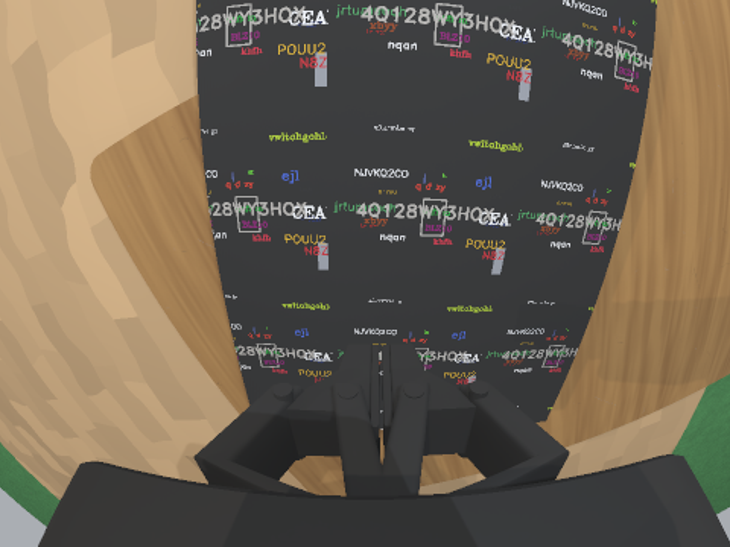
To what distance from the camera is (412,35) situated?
9.9cm

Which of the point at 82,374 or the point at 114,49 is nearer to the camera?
the point at 114,49

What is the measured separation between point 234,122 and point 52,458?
0.373 metres

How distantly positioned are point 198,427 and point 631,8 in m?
0.290

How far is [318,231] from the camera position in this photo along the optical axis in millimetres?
131

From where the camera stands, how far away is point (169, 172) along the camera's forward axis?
0.131 metres

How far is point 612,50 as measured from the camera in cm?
9.5

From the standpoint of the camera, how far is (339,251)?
135 millimetres

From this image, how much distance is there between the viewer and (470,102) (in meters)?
0.108

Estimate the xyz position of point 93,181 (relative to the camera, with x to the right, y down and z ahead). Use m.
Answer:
(-0.113, -0.038, 0.132)

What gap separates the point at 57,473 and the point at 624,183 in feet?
1.656

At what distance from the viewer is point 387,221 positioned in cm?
12.9

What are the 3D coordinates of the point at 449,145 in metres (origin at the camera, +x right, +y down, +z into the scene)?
(0.026, -0.040, 0.115)

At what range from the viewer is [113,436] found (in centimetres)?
22.3

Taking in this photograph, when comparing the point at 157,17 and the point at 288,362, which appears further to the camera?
the point at 288,362

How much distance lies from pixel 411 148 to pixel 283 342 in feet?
0.300

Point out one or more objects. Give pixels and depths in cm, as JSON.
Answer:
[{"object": "book", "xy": [418, 180], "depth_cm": 12.2}]
